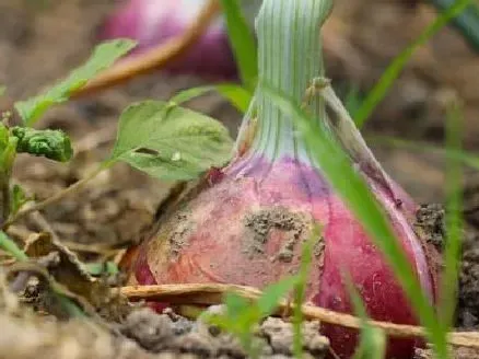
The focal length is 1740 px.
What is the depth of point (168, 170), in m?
0.415
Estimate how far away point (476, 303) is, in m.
0.445
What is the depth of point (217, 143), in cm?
42.8
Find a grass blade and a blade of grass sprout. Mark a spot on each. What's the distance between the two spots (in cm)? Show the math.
Grass blade: pixel (452, 216), depth: about 37.2 cm
Blade of grass sprout: pixel (364, 212), depth: about 35.1 cm
Gap in the image plane: about 1.9 cm
Depth gap = 37.2 - 35.1 = 2.1 cm
Distance = sqrt(gap in the image plane^2 + depth gap^2) = sqrt(1.9^2 + 2.1^2) = 2.8 cm
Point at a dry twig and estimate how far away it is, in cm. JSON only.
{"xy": [351, 322], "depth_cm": 38.6}
